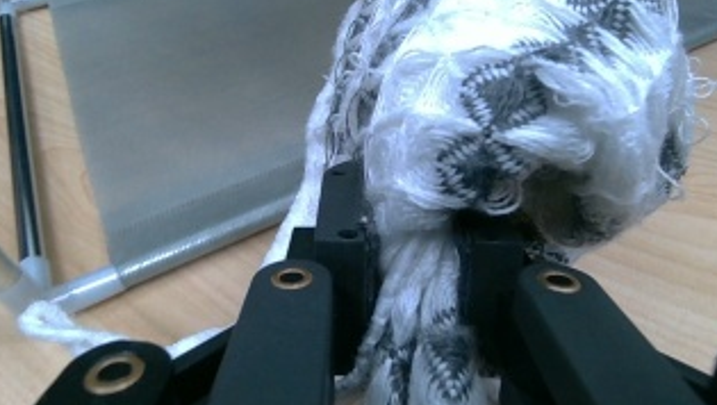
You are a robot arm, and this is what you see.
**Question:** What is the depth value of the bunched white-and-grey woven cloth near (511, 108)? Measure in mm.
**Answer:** About 72mm.

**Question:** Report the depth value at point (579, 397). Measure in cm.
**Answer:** Around 5.5cm.

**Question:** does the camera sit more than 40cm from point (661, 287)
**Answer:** no

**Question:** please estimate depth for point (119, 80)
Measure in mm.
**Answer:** Depth: 278mm.

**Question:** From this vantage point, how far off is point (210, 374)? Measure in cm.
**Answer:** 7.0cm from the camera.

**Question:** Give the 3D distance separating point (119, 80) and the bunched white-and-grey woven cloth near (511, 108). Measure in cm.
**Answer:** It's about 26.6cm.

